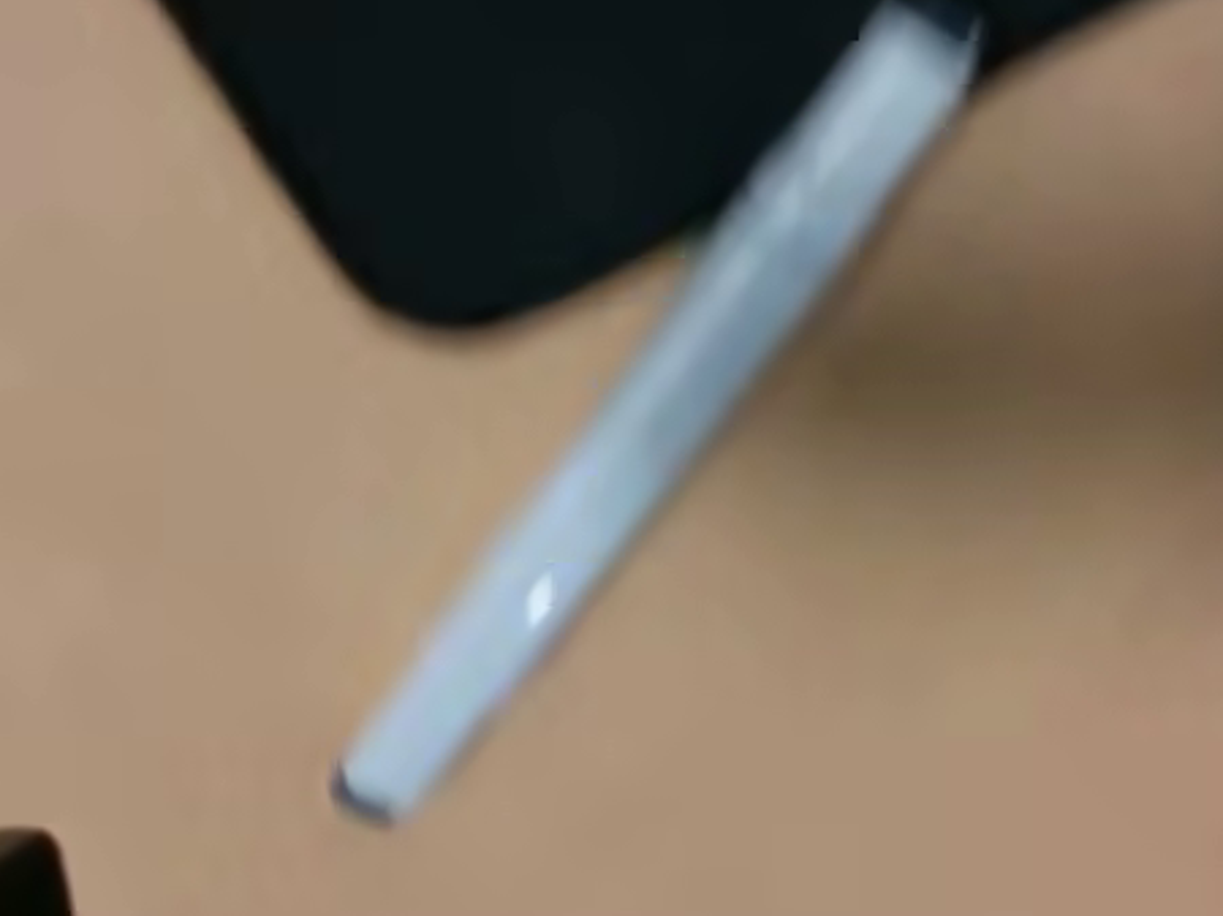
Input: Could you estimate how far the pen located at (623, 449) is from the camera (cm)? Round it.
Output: 25 cm
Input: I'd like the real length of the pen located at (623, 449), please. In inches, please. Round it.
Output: 6 in
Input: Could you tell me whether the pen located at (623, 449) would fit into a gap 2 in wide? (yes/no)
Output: yes
